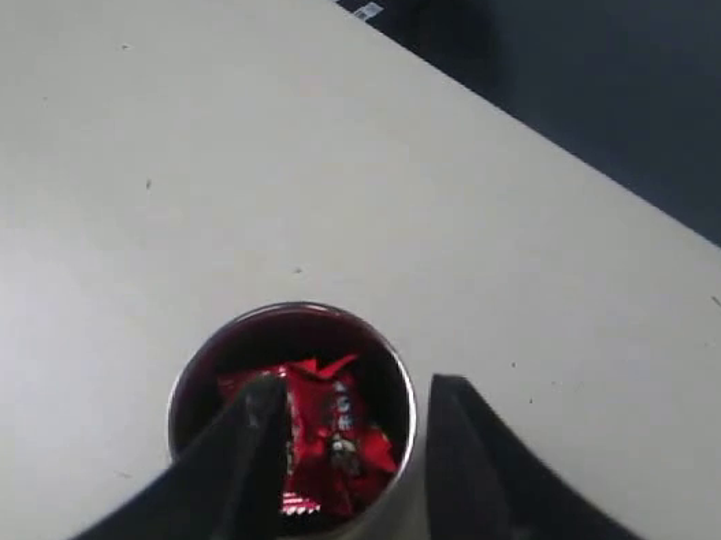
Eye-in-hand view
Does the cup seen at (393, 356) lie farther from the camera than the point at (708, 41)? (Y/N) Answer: N
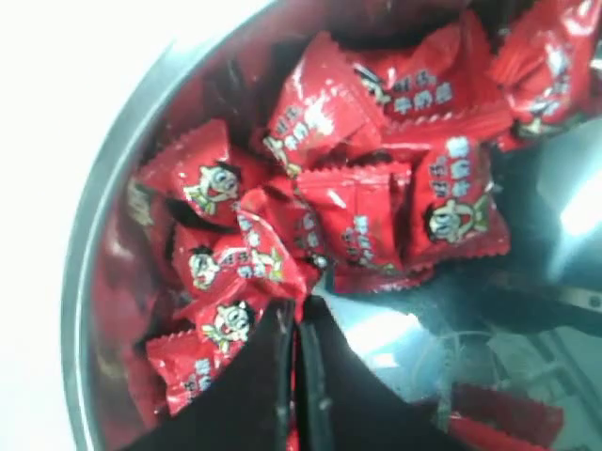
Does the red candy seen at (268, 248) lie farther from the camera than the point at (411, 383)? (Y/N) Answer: N
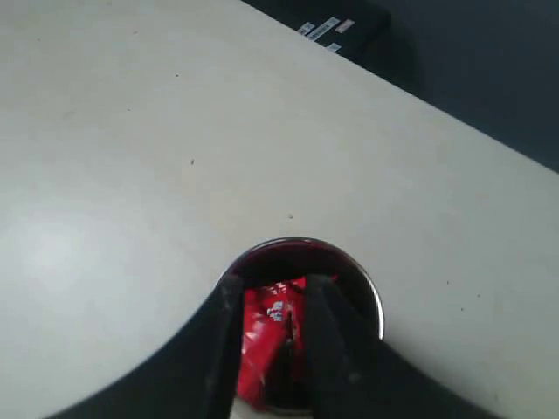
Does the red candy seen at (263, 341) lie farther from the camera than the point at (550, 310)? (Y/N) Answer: N
